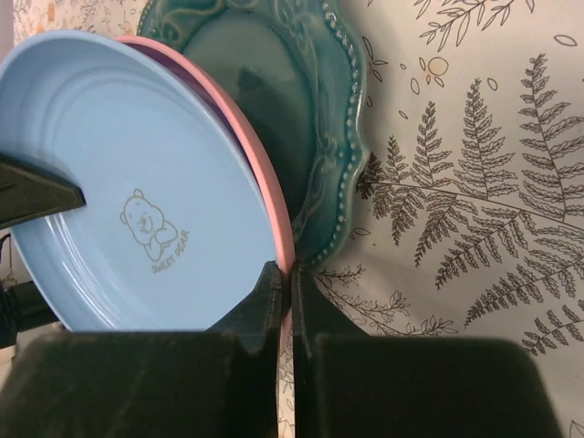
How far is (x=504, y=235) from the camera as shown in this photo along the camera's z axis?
0.133 metres

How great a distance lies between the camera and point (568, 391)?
127 mm

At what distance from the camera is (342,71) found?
0.142m

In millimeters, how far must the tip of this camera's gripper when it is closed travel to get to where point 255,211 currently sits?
29

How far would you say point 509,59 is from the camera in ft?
0.409

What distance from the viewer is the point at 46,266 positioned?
9.26 inches

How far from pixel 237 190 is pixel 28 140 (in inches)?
5.69

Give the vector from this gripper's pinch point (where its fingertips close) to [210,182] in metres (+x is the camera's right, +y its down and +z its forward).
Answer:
(-0.036, -0.038, 0.016)

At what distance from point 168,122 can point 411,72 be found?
10.9 centimetres

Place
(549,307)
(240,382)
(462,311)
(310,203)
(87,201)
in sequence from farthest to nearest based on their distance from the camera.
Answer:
(87,201) > (310,203) > (462,311) > (549,307) > (240,382)

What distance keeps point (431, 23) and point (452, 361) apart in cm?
14.7

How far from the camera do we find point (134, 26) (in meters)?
0.286

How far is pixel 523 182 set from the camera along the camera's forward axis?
127mm

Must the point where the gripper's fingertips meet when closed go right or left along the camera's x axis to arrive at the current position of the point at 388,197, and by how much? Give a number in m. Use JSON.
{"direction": "right", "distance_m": 0.045}

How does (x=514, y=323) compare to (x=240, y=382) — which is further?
(x=514, y=323)

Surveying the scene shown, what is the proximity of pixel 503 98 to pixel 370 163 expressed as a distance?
0.189 ft

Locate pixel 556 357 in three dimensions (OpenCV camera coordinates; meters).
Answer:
(0.095, 0.048, 0.128)

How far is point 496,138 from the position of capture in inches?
5.14

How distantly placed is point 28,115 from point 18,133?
0.017 m

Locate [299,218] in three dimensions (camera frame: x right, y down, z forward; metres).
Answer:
(0.004, -0.002, 0.180)

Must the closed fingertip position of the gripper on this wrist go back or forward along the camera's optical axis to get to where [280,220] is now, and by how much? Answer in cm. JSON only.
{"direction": "back", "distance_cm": 2.1}

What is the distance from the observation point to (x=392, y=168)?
159 mm

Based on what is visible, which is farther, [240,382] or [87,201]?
[87,201]

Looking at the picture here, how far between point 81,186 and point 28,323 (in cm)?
34.0

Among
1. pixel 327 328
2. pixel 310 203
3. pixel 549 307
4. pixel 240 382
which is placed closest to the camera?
pixel 240 382

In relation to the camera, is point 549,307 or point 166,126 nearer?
point 549,307

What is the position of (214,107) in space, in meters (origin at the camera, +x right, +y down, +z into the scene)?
(-0.029, -0.043, 0.132)
